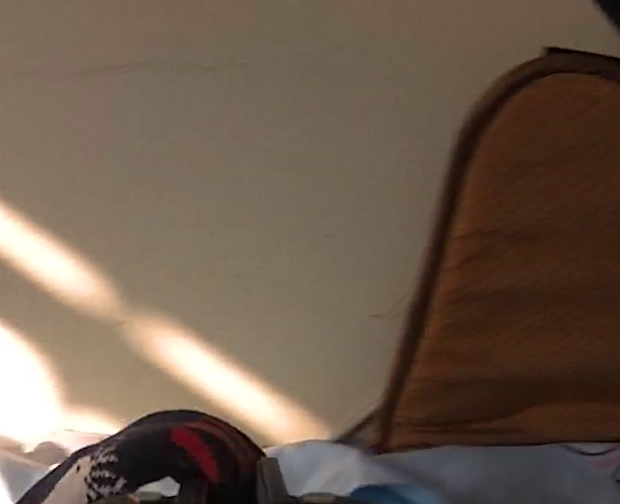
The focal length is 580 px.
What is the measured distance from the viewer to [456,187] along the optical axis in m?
0.25

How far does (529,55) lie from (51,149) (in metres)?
0.21

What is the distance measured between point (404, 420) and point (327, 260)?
0.308ft

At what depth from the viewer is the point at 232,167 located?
0.26 metres

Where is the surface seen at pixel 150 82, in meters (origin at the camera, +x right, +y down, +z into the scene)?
(-0.066, -0.074, 0.240)

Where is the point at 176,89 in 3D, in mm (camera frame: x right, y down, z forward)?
(-55, -71, 242)

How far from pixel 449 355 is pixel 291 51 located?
156 mm

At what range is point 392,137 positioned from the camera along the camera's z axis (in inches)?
9.80

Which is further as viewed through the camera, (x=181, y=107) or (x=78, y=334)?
(x=78, y=334)

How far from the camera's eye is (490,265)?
0.26m

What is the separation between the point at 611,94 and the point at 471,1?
0.07 m

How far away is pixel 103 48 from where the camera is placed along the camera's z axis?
233 mm

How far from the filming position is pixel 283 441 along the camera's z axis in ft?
1.04

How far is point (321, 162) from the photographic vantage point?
0.834ft

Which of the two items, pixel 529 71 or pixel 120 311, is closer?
pixel 529 71

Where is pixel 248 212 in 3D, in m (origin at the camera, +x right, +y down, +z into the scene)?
(-0.027, -0.018, 0.264)

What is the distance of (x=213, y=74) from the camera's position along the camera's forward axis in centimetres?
23.9

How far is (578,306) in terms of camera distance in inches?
10.17

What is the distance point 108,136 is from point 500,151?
0.17m

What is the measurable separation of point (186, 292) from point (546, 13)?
0.21 m

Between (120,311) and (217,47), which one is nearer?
(217,47)
